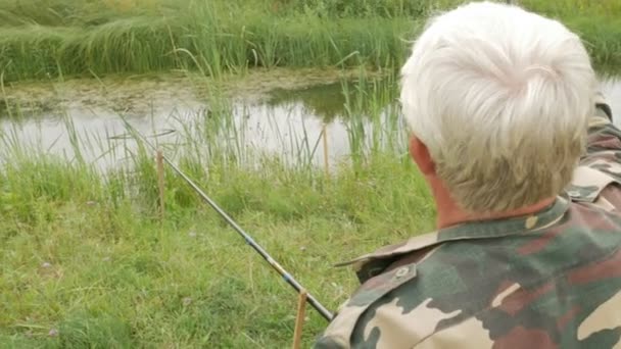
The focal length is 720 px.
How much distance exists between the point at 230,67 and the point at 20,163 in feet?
4.58

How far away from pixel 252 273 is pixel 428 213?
3.06 ft

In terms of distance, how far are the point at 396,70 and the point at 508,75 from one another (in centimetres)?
573

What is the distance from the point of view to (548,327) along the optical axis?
3.05ft

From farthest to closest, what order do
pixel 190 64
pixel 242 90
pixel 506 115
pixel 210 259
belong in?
pixel 190 64 → pixel 242 90 → pixel 210 259 → pixel 506 115

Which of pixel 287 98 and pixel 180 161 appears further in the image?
pixel 287 98

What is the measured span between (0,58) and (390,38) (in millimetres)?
4115

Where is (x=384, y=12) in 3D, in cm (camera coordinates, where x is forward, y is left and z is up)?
(826, -85, 187)

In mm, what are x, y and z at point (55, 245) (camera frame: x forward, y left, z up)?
(3117, 1111, -309)

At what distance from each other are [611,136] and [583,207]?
399mm

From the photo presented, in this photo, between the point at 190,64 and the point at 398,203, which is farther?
the point at 190,64

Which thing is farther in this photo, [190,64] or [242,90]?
[190,64]

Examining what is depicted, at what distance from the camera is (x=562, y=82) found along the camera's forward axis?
35.5 inches

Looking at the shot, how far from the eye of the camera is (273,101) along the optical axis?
7.17 m

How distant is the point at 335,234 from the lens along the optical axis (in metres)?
3.19

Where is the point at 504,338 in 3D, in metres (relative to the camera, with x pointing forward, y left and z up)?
(0.90, -0.24, -0.21)

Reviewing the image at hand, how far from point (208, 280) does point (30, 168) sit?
1825 millimetres

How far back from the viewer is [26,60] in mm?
7637

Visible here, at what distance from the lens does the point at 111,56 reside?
776cm

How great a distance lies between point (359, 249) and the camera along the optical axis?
9.94 feet

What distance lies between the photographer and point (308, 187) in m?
3.84

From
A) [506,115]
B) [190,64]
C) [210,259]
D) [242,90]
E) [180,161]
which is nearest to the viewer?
[506,115]

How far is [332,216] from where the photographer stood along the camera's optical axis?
11.2ft
